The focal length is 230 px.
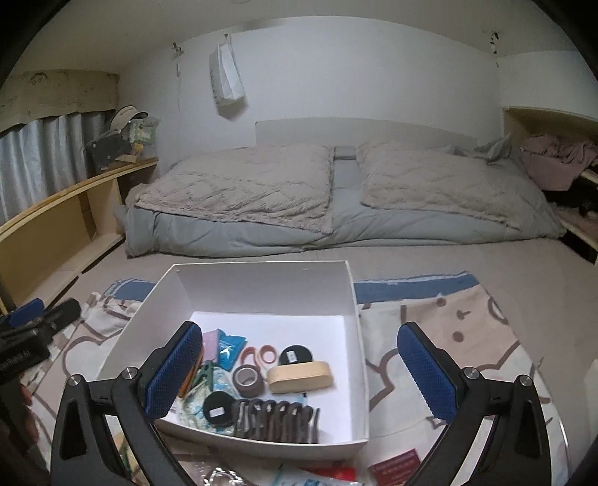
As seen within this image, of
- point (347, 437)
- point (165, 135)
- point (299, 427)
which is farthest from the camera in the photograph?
point (165, 135)

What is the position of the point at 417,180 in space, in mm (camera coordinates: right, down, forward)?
(392, -259, 672)

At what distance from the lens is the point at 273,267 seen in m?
0.362

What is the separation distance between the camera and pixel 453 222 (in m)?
0.630

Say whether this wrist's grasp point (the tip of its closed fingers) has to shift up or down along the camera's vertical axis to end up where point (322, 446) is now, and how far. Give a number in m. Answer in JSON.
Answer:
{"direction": "down", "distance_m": 0.107}

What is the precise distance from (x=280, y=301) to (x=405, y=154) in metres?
0.719

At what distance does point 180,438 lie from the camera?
0.191 metres

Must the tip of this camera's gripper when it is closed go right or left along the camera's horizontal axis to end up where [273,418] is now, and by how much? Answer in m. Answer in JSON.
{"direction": "left", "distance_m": 0.030}

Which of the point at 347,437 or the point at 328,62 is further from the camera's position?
the point at 328,62

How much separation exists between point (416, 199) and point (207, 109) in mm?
997

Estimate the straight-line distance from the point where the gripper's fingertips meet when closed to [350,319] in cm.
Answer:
19.6

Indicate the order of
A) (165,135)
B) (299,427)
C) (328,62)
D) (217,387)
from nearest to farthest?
(299,427)
(217,387)
(328,62)
(165,135)

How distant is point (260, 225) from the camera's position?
675 millimetres

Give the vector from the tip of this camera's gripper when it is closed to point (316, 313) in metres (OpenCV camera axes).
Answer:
(0.028, 0.063, 0.274)

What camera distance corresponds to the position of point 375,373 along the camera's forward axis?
0.292m

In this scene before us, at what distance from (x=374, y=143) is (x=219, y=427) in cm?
98.3

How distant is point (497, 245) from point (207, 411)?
3.038 feet

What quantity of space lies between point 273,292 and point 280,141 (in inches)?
31.80

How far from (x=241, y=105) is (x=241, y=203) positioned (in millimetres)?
567

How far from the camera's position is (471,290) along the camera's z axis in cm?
38.0

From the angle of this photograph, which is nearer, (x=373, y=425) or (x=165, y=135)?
(x=373, y=425)

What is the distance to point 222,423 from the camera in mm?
213

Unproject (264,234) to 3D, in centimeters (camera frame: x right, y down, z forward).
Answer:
(-10.7, -6.6, 67.2)

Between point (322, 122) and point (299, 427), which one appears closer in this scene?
point (299, 427)

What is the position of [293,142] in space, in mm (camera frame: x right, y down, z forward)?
(-33, -513, 947)

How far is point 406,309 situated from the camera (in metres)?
0.378

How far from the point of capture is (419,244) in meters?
0.659
